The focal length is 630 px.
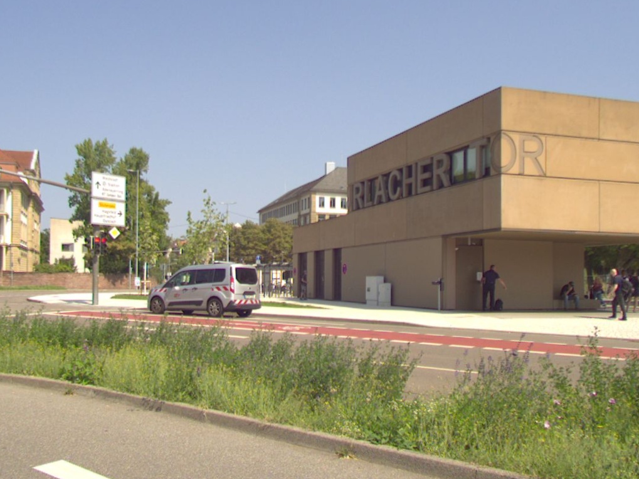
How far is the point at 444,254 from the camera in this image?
24479 millimetres

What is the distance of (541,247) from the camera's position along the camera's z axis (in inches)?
1033

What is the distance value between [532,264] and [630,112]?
21.1ft

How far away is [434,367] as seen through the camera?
10.5 metres

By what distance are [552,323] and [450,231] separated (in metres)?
5.04

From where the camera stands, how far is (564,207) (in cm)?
2222

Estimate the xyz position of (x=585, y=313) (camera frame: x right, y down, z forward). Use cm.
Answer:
(1064, 290, 2609)

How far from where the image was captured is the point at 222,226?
32990 millimetres

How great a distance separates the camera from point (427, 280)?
25.6m

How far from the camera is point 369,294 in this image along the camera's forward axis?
29.4m

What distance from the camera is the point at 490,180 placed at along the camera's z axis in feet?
72.4

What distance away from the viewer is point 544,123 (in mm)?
22190

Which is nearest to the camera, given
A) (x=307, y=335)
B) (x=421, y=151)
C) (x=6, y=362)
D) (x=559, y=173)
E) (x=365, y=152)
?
(x=6, y=362)

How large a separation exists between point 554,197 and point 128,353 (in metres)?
17.6

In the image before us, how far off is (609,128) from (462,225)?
6.01 metres

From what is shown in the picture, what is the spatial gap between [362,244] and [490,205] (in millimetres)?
10463

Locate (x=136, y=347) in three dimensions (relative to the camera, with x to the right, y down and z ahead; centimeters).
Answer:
(-253, 145, 845)

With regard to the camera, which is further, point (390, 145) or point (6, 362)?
point (390, 145)

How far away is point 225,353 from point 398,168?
20.8 m

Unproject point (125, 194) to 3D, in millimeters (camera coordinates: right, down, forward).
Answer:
(-9349, -2131, 29498)

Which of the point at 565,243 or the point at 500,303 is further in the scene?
the point at 565,243

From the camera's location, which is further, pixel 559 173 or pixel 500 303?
pixel 500 303

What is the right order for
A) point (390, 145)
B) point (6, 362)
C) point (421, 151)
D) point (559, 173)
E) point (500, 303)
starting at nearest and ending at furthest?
point (6, 362) → point (559, 173) → point (500, 303) → point (421, 151) → point (390, 145)
